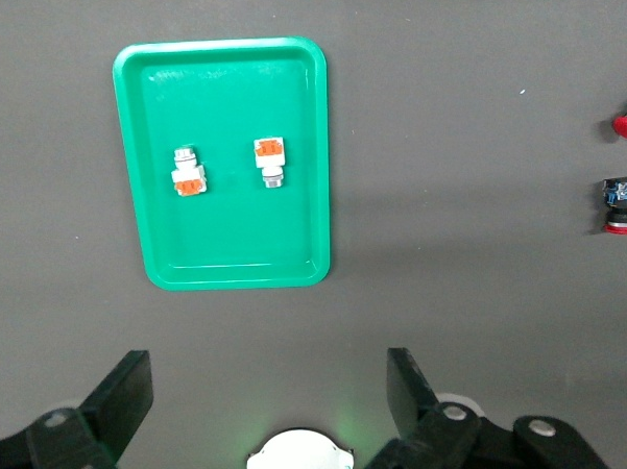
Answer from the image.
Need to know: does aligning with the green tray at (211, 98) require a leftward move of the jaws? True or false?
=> true
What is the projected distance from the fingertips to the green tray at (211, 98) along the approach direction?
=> ~385 mm
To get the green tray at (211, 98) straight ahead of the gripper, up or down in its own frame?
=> up
